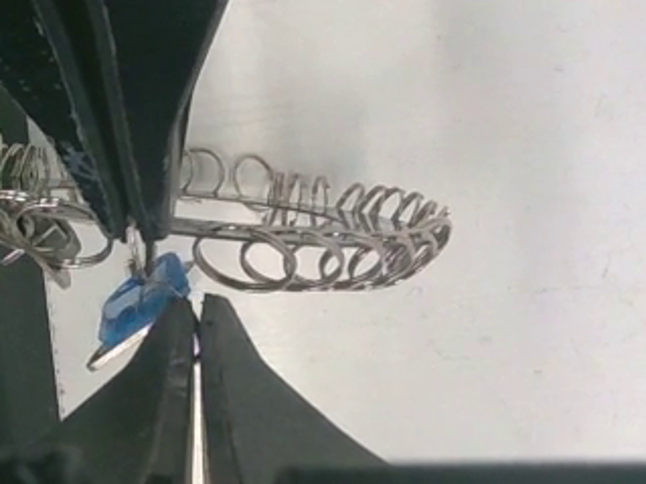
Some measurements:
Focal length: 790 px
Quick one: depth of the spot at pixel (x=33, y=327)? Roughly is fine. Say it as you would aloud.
Twenty-nine centimetres.

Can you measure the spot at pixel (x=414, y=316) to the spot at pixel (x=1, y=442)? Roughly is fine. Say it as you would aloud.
Seventeen centimetres.

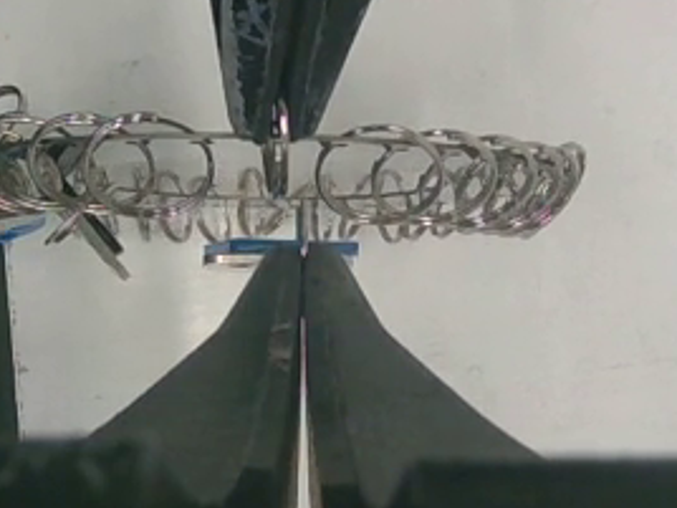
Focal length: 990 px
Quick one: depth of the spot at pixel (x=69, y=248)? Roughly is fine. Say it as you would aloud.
Thirty centimetres.

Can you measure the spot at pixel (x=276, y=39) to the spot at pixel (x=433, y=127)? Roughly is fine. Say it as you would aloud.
Twenty centimetres.

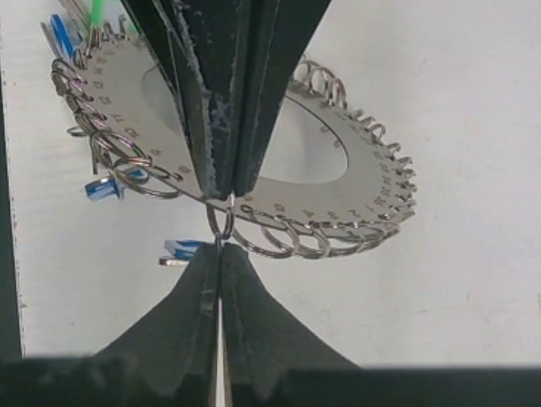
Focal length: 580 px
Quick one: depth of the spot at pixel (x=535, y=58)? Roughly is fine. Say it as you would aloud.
Thirty-three centimetres.

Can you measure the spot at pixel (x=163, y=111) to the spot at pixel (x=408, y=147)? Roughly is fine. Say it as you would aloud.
Fifteen centimetres.

